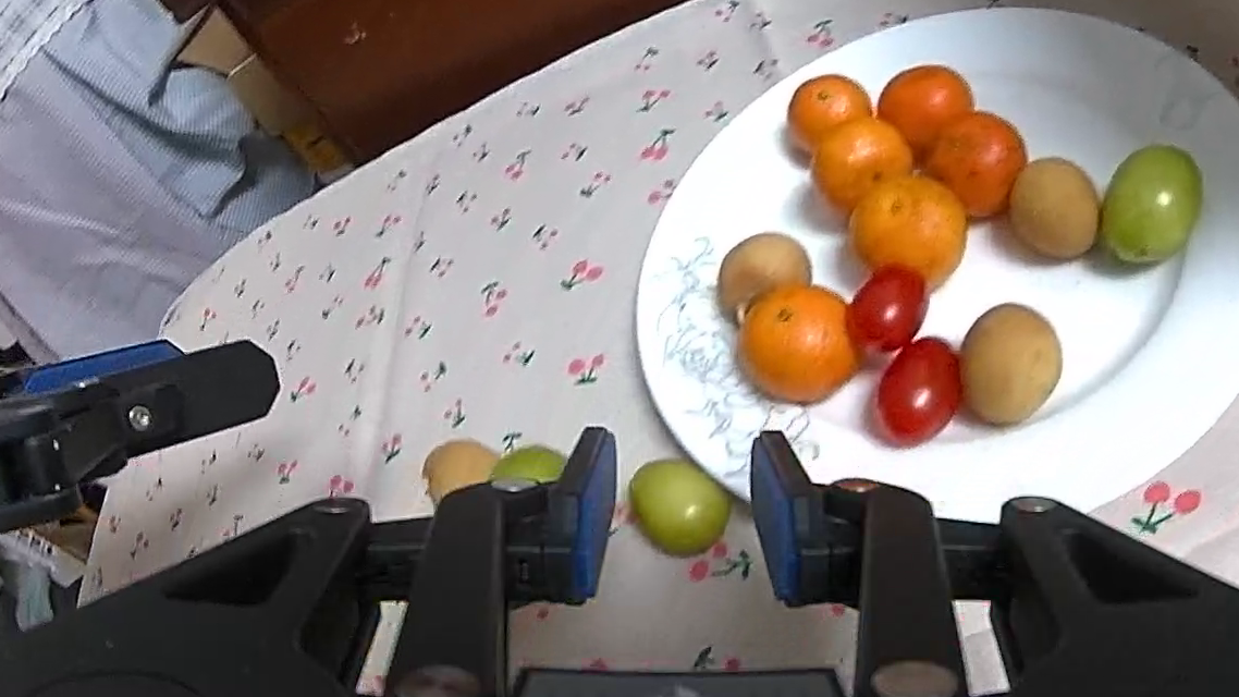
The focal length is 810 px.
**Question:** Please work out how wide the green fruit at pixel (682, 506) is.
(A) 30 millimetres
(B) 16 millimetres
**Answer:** (A) 30 millimetres

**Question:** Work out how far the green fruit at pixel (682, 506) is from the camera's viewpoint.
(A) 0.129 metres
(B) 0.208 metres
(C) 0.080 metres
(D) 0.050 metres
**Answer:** (B) 0.208 metres

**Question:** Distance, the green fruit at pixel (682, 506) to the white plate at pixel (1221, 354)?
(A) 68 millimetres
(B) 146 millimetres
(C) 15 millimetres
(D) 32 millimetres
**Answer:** (B) 146 millimetres

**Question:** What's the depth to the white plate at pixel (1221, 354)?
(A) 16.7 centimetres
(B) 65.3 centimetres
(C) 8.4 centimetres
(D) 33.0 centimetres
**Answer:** (A) 16.7 centimetres

